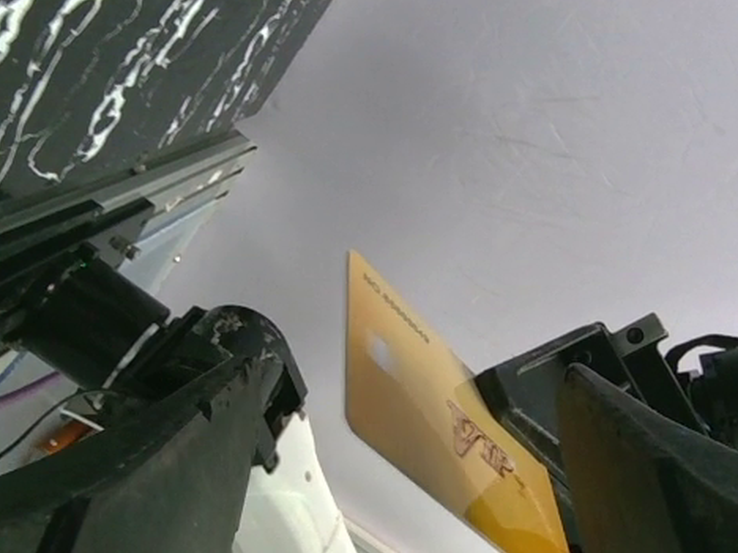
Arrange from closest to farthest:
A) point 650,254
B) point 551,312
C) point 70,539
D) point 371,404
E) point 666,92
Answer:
point 70,539 < point 371,404 < point 666,92 < point 650,254 < point 551,312

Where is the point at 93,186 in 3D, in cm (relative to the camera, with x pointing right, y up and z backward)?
(-15.2, 5.0, -38.9)

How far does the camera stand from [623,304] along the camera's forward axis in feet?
2.017

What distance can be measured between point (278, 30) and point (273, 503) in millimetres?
306

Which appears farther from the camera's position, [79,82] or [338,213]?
[338,213]

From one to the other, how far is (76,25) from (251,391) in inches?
6.65

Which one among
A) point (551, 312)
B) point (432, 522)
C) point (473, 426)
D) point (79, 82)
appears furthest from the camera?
point (432, 522)

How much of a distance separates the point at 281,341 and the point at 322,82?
28.3 centimetres

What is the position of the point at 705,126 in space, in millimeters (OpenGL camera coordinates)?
(280, 125, -549)

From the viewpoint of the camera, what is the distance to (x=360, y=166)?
24.25 inches

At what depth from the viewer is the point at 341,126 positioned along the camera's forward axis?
0.606 m

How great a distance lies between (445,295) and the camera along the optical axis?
0.646 meters

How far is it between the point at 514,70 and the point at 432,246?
0.560ft

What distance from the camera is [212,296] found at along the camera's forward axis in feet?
2.268

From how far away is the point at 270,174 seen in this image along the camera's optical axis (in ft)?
2.091

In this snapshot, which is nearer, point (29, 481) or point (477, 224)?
point (29, 481)

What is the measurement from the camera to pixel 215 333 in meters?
0.377

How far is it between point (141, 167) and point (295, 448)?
0.687ft

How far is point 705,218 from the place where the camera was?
22.57 inches

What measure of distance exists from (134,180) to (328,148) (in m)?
0.211

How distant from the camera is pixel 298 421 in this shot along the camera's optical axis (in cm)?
40.1

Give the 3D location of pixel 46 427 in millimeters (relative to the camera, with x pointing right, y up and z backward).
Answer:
(-310, -146, -673)
